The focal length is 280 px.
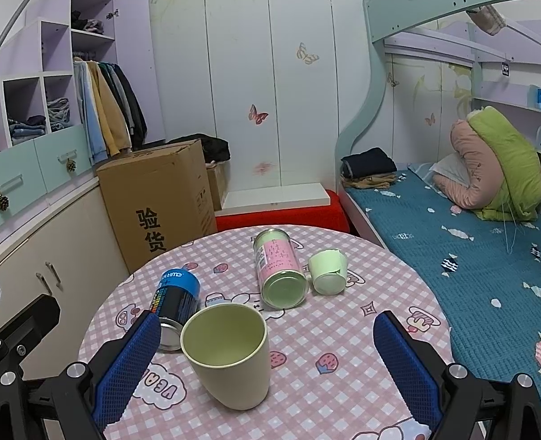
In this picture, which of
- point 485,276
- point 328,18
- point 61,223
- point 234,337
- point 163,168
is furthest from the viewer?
point 328,18

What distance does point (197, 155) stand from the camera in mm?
1258

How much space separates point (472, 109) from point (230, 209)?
1972mm

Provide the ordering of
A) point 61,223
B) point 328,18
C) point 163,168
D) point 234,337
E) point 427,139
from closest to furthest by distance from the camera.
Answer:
point 234,337, point 61,223, point 163,168, point 328,18, point 427,139

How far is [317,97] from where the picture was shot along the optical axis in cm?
163.4

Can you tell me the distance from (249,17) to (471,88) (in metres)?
1.691

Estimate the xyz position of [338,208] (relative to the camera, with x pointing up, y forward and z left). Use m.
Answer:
(0.071, 1.557, -0.389)

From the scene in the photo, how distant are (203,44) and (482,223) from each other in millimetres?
1901

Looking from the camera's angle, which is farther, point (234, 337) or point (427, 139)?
point (427, 139)

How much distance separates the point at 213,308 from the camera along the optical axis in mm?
259

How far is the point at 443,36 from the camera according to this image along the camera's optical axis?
3.458ft

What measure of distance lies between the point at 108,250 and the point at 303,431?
4.073 feet

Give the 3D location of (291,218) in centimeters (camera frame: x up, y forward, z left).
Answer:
(0.7, 154.1, -11.5)

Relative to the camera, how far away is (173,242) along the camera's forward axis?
1223 mm

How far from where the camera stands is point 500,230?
1.002m

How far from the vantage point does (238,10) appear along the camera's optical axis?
1.367m

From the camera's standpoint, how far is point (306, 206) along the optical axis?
1.580 metres

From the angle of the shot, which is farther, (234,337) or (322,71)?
(322,71)

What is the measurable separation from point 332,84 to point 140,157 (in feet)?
4.066

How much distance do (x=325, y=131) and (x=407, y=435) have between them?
1754 mm

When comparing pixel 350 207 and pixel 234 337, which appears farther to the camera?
pixel 350 207

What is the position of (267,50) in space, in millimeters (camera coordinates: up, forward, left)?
(1067, 1495, 14)

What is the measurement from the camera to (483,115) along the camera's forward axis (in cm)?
114.2
